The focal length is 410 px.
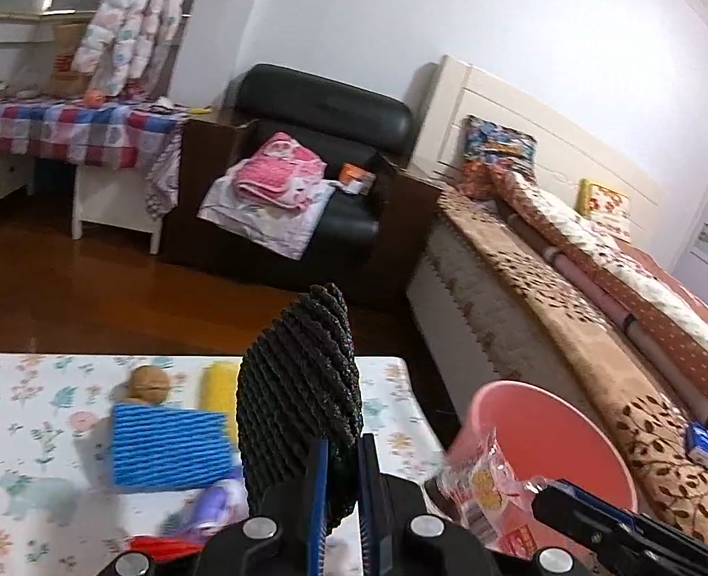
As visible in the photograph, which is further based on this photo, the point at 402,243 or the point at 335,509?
the point at 402,243

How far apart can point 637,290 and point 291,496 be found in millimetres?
1040

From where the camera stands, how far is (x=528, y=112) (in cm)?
186.2

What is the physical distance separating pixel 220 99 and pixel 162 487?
1.891 m

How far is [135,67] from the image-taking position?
1356mm

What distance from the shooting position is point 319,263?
146.6cm

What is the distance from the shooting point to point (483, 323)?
105.1 cm

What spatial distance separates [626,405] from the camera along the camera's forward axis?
56.7 cm

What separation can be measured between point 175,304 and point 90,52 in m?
1.061

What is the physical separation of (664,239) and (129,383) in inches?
124.84

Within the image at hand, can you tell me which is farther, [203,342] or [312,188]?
[312,188]

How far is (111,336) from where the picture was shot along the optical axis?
40.71 inches

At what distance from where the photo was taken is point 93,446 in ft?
0.792

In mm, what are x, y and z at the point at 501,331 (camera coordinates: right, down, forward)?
(358, 98, 957)

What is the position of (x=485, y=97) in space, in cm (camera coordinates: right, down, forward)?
(63.9, -95.1, 181.5)

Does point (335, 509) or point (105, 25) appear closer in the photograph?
point (335, 509)

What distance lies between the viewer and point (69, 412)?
0.839ft

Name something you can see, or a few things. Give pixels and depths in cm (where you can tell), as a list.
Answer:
- black ridged foam-net sheet (300,407)
- round pink plastic bin (555,447): 45.1 cm
- wrapper (481,486)
- blue foam-net sheet (167,447)
